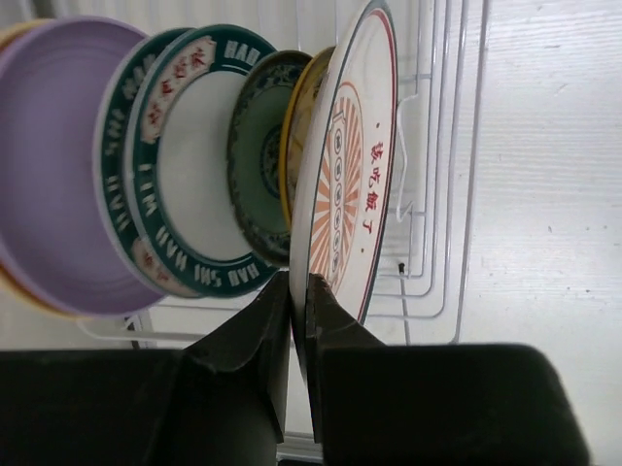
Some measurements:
(1) How far off is the purple-backed plate at column 58, row 165 from whoever took this picture?
Solution: 0.234 m.
(2) The mustard-yellow plate at column 299, row 116 and the orange sunburst at column 355, row 165: distance?
Solution: 0.040 m.
(3) Work out how far the teal plate at column 255, row 160 is from the camera's viewpoint.
Solution: 0.252 m.
(4) What's the depth to the orange sunburst at column 355, row 165?
Solution: 0.202 m.
(5) Between the mustard-yellow plate at column 299, row 116 and pixel column 519, row 153, which is further from where the shot was taken?
Solution: Pixel column 519, row 153.
(6) If I drew a straight line from the teal plate at column 255, row 160 to the purple-backed plate at column 58, row 165, how long would it be?
Solution: 0.121 m.
